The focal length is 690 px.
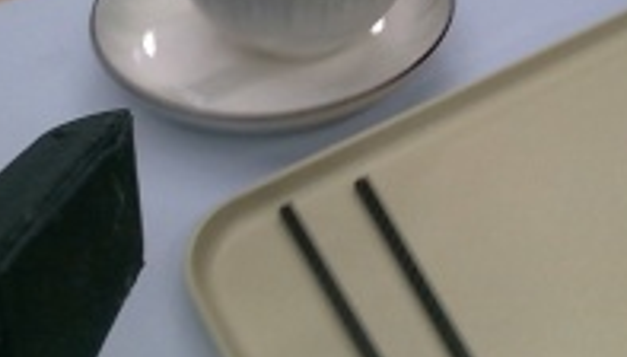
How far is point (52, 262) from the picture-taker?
0.246ft

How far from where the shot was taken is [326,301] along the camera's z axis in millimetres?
259

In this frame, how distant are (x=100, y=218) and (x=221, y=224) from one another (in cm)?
19.2

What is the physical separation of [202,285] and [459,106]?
0.460 ft

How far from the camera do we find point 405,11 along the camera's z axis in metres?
0.347

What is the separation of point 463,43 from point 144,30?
6.53 inches

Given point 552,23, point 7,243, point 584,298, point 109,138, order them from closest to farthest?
1. point 7,243
2. point 109,138
3. point 584,298
4. point 552,23

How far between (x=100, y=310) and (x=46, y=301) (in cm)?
1.4

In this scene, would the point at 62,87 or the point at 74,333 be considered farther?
the point at 62,87

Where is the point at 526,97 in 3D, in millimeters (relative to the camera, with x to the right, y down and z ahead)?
(101, -39, 323)

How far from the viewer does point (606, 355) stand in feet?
0.784

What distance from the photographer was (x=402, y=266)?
0.871ft

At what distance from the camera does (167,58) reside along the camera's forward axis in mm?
346

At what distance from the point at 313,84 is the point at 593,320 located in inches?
6.28

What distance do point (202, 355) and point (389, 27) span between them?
185 millimetres

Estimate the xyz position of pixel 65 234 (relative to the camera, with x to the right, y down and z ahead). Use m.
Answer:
(-0.027, 0.006, 0.077)

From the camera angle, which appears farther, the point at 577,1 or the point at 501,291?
the point at 577,1

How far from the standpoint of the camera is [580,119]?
1.023 ft

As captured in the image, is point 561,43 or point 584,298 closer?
point 584,298

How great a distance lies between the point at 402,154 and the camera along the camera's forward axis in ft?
0.996

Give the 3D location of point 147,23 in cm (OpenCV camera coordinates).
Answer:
(-8.7, -8.1, 35.9)

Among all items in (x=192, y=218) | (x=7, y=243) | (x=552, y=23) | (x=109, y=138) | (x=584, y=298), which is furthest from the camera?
(x=552, y=23)

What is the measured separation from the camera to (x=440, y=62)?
0.346 metres
